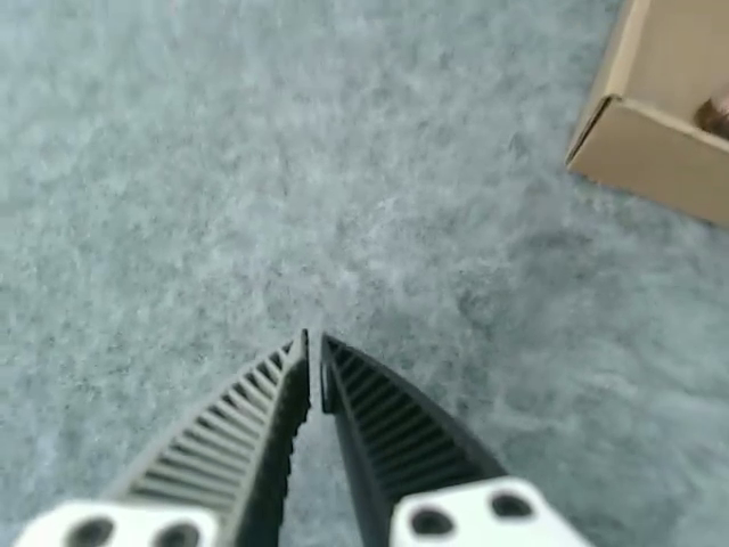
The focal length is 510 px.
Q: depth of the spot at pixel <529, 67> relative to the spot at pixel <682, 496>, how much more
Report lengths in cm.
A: About 4.8 cm.
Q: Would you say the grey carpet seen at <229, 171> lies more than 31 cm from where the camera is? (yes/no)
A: No.
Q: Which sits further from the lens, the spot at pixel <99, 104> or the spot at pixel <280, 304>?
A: The spot at pixel <99, 104>.
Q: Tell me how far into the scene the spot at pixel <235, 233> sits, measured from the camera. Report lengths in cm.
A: About 18.3 cm.
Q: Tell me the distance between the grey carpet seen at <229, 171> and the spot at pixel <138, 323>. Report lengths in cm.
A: About 6.3 cm.
